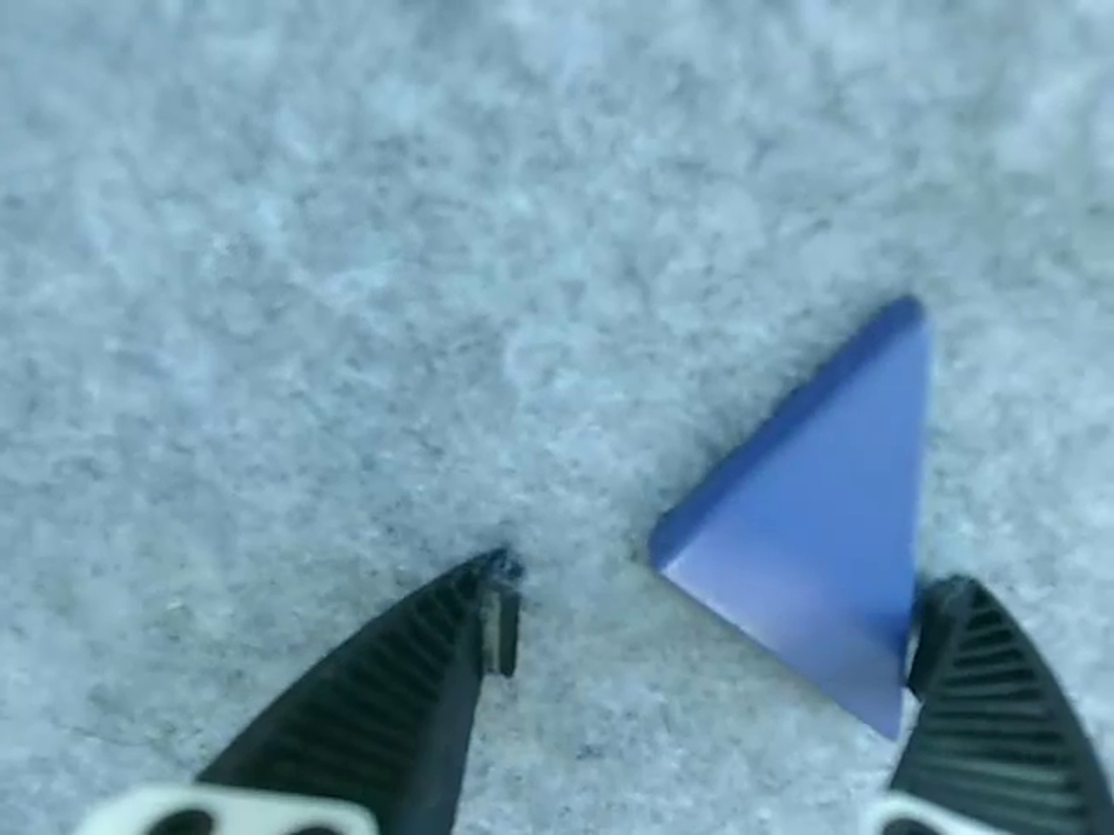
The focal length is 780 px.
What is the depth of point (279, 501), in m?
0.111
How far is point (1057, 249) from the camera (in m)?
0.092
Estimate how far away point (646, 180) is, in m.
0.090
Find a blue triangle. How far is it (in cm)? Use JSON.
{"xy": [791, 540], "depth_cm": 10.1}
